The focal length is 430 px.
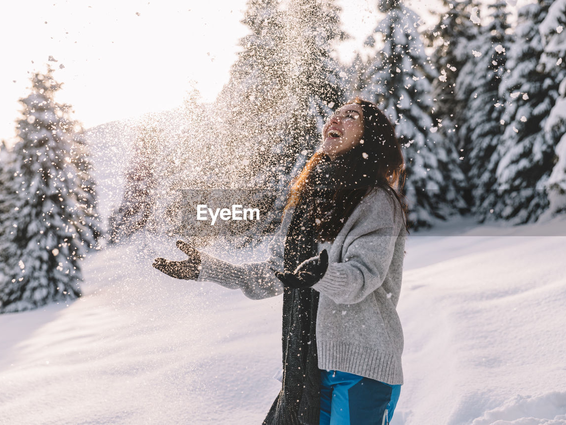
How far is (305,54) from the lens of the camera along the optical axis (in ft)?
40.0

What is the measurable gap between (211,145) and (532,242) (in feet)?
26.8

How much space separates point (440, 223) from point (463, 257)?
27.2 feet

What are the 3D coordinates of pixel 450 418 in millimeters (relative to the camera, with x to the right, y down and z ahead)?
(1131, 1393, 2916)

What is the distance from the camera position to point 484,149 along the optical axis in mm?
17674

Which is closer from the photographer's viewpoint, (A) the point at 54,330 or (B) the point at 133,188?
(A) the point at 54,330

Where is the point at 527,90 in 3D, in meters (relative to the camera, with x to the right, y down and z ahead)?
(8.80, -4.38, 15.54)

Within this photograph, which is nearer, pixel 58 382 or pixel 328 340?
pixel 328 340

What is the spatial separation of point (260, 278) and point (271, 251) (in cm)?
15

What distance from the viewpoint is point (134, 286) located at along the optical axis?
54.6 ft

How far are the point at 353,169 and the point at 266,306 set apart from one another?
4585 millimetres

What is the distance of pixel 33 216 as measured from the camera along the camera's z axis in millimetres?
15970

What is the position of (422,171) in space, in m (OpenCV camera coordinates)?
(5.27, -1.54, 16.29)

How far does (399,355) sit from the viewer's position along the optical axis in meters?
1.72

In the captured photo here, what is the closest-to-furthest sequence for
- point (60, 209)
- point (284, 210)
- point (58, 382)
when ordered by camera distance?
point (284, 210) < point (58, 382) < point (60, 209)

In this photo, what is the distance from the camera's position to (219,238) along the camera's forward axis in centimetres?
1495

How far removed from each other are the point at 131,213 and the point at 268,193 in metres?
11.1

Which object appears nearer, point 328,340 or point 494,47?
point 328,340

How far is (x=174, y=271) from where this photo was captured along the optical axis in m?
1.87

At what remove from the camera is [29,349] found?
990 cm

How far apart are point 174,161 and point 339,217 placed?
11707mm

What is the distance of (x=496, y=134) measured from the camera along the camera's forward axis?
1752cm

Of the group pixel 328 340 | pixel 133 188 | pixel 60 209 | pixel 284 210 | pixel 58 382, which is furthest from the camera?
pixel 133 188
